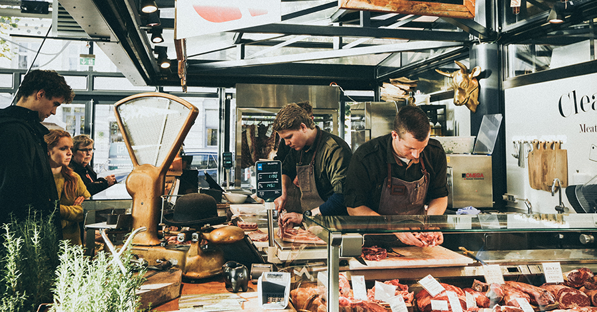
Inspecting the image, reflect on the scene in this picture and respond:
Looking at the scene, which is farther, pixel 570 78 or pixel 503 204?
pixel 503 204

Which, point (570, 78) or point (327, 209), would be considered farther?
point (570, 78)

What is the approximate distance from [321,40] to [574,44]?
417 cm

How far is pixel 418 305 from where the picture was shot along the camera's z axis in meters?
1.62

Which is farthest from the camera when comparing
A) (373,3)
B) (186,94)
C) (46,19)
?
(186,94)

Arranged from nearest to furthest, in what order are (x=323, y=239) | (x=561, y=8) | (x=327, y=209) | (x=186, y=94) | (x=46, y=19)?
(x=323, y=239) < (x=327, y=209) < (x=561, y=8) < (x=46, y=19) < (x=186, y=94)

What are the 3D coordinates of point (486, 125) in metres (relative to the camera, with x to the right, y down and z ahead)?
(2.39, -0.39, 4.83)

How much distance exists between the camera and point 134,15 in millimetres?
3006

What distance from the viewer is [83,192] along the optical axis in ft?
9.62

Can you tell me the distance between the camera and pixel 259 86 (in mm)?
6664

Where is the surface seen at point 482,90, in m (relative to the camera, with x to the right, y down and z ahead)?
(2.39, -0.85, 4.93)

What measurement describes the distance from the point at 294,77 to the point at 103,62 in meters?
3.80

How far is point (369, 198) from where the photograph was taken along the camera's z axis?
2625mm

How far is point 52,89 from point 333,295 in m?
1.97

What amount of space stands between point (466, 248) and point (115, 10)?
105 inches

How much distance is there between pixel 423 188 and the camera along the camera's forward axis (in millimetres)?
2650

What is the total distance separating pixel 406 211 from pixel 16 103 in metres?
2.52

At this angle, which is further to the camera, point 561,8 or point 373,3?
point 561,8

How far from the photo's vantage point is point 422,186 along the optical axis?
2.63 meters

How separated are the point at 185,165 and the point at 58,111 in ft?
15.6

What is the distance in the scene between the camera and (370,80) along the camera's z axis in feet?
26.1

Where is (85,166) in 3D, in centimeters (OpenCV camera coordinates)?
(-239, 12, 428)

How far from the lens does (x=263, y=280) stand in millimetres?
1337
